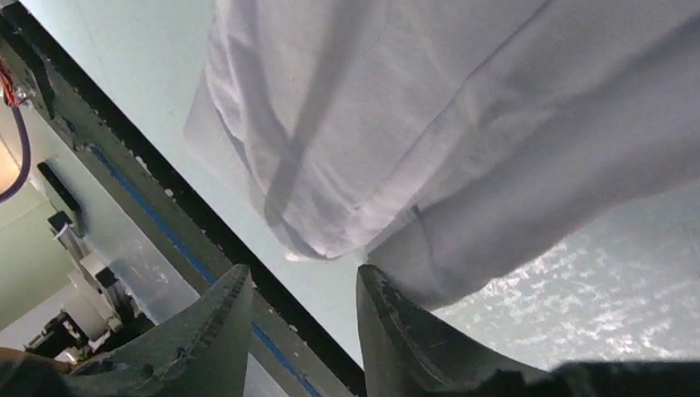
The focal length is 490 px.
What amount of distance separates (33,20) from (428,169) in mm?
321

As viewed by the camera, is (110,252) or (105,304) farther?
(105,304)

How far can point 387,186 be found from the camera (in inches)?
4.20

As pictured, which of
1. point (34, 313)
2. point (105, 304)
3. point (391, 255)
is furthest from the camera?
point (34, 313)

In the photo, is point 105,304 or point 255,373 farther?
point 105,304

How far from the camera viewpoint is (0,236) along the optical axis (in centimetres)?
148.1

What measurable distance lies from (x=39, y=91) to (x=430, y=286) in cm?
34.0

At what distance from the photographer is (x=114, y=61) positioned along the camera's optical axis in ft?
0.77

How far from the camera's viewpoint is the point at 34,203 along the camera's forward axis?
4.913 ft

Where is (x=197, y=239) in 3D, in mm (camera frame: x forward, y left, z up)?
(310, 100, -27)

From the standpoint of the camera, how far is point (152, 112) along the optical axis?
241 mm

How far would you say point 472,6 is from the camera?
76 mm

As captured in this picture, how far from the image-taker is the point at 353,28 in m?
0.09

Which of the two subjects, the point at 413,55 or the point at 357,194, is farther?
the point at 357,194

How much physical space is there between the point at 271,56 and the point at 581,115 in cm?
5.9

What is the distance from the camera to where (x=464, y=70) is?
0.271 feet

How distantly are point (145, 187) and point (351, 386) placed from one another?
18.7 centimetres

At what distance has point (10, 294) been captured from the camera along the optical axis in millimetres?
1655

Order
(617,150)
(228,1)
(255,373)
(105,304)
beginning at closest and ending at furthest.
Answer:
(617,150), (228,1), (255,373), (105,304)

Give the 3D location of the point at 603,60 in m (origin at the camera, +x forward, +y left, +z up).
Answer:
(0.073, -0.036, 0.019)

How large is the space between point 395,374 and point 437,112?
0.05 metres

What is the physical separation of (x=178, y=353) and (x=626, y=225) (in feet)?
0.29

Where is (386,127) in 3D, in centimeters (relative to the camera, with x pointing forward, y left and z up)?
(9.7, -0.7, 1.4)
